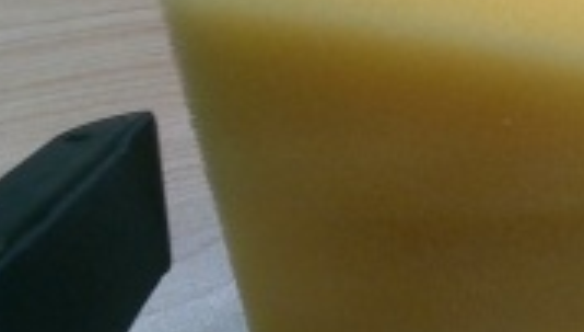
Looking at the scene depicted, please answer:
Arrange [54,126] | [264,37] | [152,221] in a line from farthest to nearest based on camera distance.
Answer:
[54,126] > [152,221] > [264,37]

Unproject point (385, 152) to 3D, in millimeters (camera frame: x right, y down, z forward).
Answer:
(9, -1, 71)

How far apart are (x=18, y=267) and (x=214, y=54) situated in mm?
26

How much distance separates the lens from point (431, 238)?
0.083 metres

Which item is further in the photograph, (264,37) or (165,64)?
(165,64)

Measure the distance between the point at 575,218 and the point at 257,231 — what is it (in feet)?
0.126

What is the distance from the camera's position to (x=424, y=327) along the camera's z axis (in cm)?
10.7

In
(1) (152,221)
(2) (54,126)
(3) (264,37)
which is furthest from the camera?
(2) (54,126)

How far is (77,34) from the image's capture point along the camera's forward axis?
204mm

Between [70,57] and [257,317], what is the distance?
0.112 meters

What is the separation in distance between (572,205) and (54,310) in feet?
0.174

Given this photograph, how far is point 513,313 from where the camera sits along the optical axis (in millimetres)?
98

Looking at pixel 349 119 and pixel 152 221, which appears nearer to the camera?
pixel 349 119

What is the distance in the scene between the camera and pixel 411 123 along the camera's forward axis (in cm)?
6.6

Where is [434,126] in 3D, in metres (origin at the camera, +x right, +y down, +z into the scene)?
(0.013, -0.004, 0.066)

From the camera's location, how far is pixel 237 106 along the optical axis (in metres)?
0.069

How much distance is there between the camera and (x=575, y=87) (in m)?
0.058

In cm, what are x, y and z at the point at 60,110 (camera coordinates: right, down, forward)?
(-5.7, -1.5, 19.1)

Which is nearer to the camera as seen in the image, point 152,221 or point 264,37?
point 264,37

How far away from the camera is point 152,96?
19.2 centimetres

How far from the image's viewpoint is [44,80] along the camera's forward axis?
0.643ft

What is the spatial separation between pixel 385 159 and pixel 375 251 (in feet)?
0.069

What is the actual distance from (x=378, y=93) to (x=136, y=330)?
111 millimetres
